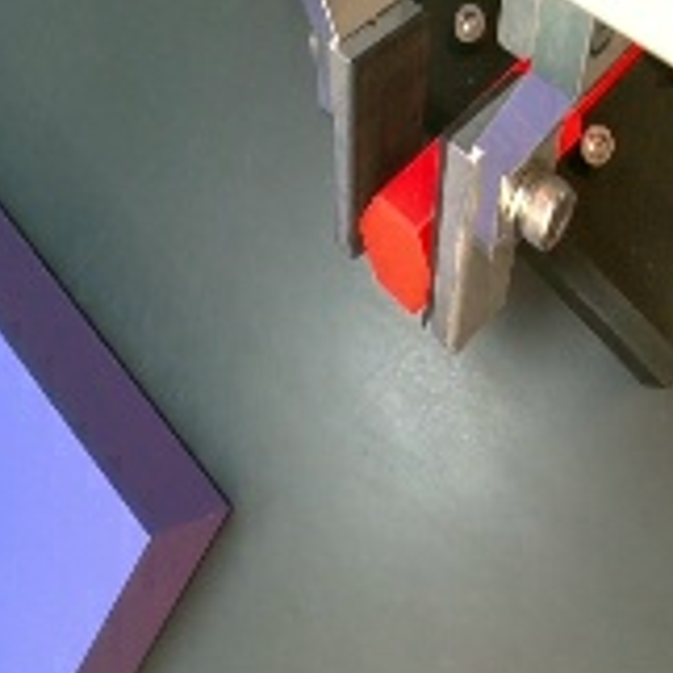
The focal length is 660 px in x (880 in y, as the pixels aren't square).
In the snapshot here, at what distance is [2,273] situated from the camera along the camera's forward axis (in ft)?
0.80

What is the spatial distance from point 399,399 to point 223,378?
6.8cm

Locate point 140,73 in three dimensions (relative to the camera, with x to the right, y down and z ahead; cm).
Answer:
(-7.6, -7.7, 26.6)

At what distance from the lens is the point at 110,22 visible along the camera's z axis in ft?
0.89

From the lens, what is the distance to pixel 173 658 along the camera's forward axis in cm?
25.2

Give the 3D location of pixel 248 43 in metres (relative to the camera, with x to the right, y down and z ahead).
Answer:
(-0.032, -0.081, 0.251)

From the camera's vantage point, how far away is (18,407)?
0.697 ft

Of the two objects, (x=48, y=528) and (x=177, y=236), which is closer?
(x=48, y=528)

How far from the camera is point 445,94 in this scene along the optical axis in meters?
0.22

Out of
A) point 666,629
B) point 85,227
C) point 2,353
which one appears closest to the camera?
point 666,629

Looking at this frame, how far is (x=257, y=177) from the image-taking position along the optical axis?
0.25 meters

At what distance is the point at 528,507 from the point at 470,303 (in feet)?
0.32

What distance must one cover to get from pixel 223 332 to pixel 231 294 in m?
0.01

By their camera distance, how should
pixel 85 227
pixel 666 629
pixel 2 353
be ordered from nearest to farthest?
pixel 666 629, pixel 2 353, pixel 85 227

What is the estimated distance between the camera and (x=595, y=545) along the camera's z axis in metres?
0.20

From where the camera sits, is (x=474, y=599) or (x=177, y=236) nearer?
(x=474, y=599)

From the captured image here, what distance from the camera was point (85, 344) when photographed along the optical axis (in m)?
0.25

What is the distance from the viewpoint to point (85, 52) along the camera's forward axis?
10.82 inches

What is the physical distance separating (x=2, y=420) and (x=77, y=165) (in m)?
0.09

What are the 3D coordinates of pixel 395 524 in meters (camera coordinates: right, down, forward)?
(0.021, 0.049, 0.225)

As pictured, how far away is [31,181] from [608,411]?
236mm

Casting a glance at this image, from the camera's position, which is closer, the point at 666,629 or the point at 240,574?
the point at 666,629

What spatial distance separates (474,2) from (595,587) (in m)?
0.15
